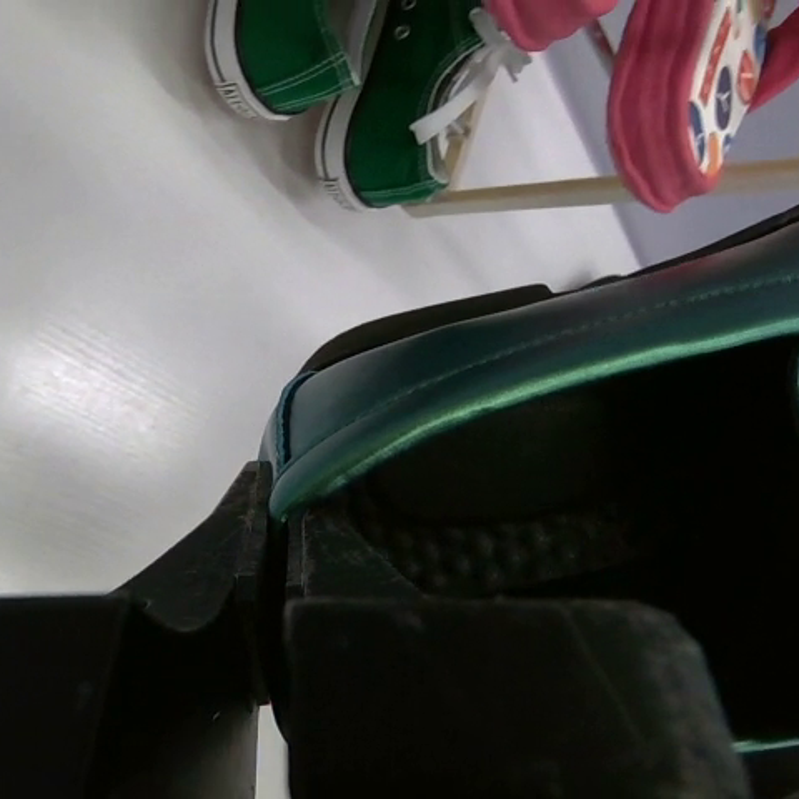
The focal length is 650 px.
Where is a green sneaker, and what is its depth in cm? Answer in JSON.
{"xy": [280, 62], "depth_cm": 31.0}
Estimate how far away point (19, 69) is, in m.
0.300
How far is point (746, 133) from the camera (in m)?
0.585
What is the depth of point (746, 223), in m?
0.676
